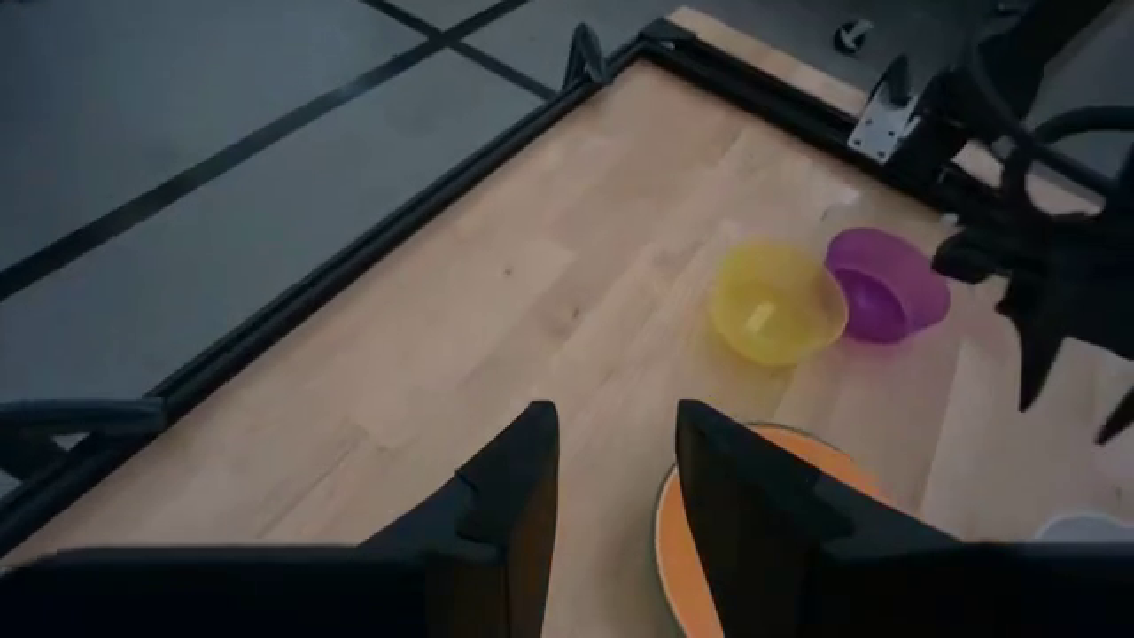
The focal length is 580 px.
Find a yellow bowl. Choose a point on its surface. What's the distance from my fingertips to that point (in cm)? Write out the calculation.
Where the fingertips would meet: at (624, 425), depth ≈ 11.0 cm
Yellow bowl: at (776, 303), depth ≈ 53.8 cm
Forward = object depth − fingertip depth = 53.8 − 11.0 = 42.8 cm
Right of the fingertips ≈ 18.3 cm
Down from the fingertips ≈ -3.9 cm
Straight-line distance = √(forward² + right² + down²) = √(42.8² + 18.3² + (-3.9)²) = 46.7 cm
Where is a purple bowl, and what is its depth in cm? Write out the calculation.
Position in the image: (895, 291)
Edge pixels: (872, 229), (905, 336)
Size in the image = √((905 − 872)² + (336 − 229)²) = 112 px
True size ≈ 10.9 cm
Depth = focal length × true size ÷ size in the image = 580 × 10.9 ÷ 112 = 56.4 cm
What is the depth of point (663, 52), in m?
0.731
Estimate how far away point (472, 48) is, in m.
1.843
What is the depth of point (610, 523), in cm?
39.3
